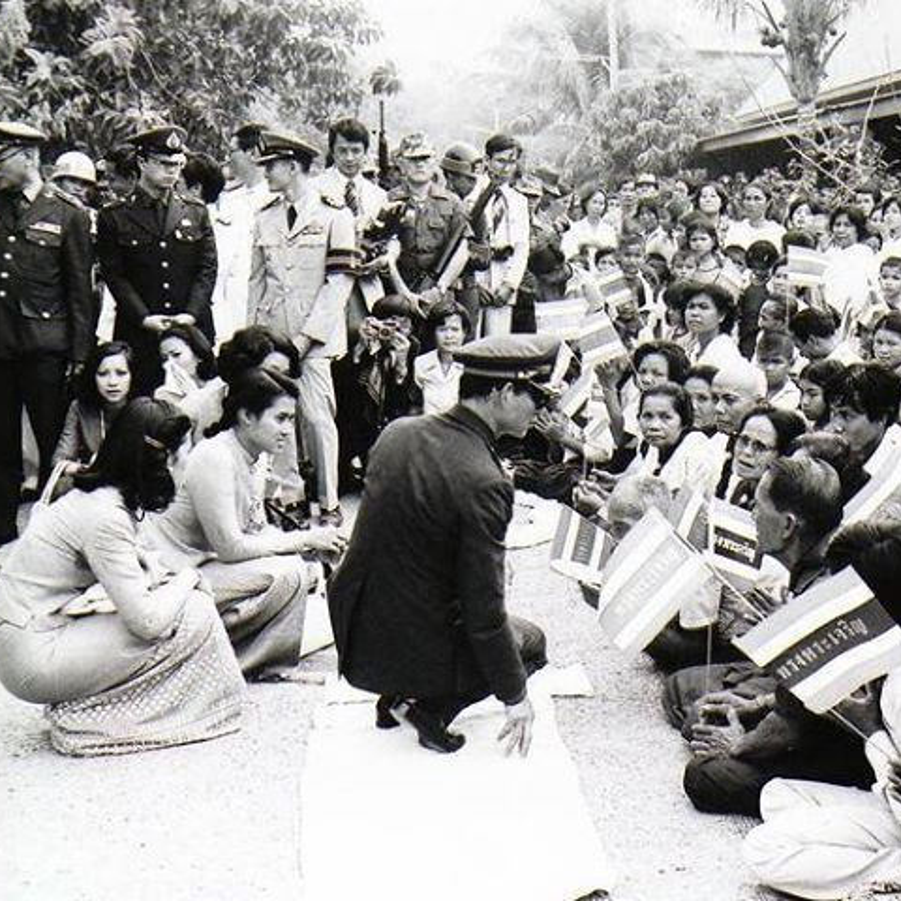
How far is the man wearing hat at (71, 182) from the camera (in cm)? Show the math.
Opposite edges: (79, 151), (79, 203)
Physical size ~ 29.7 cm
Size in the image = 203 - 151 = 52 px
Focal length ~ 1410 px
Depth = focal length * physical size / size in the image = 1410 * 29.7 / 52 = 805.3 cm
